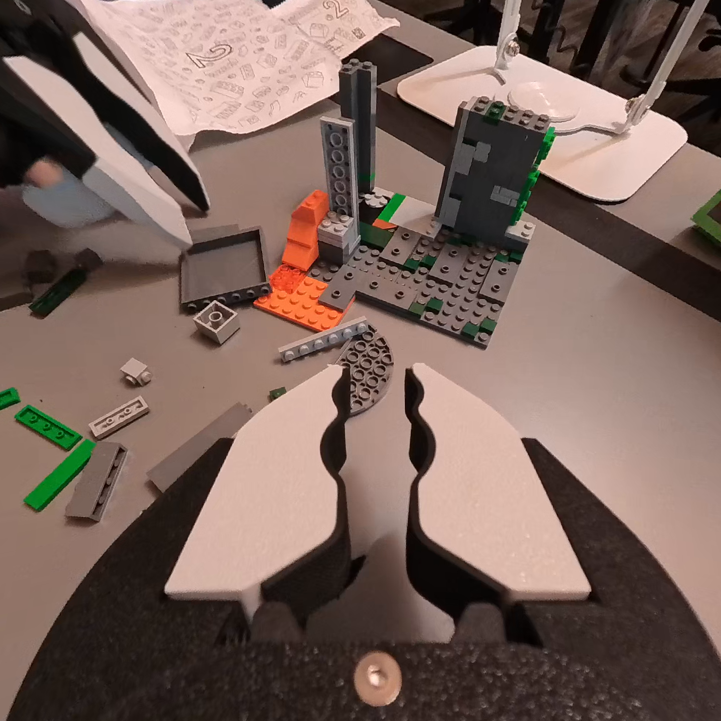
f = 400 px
closer to camera: the spot at pixel column 54, row 525 or the spot at pixel column 526, row 140? Tell me briefly. Answer: It looks like the spot at pixel column 54, row 525 is nearer.
Estimate how far the spot at pixel column 603, row 290 lies from the spot at pixel column 266, row 23 in the physical scene. Tell me briefly. Answer: They're about 39.7 cm apart.
At what distance from the camera does the spot at pixel column 566, row 329 appear? Tell me briefly. Answer: 23.1 cm, roughly.
Pick the farther one: the spot at pixel column 266, row 23 or the spot at pixel column 603, row 290. Tell me briefly. Answer: My answer is the spot at pixel column 266, row 23.
How far is it from the spot at pixel column 566, row 329 over to the spot at pixel column 451, row 584? Tell me briefly. Answer: 20.5 cm
Give me the range from the camera to the spot at pixel column 347, row 122. Tell me briefly. Answer: It's about 20.3 cm away.
What distance is there between the spot at pixel column 526, row 140 and the spot at pixel column 54, row 525? Tell me briefly. Answer: Roughly 28.0 cm.
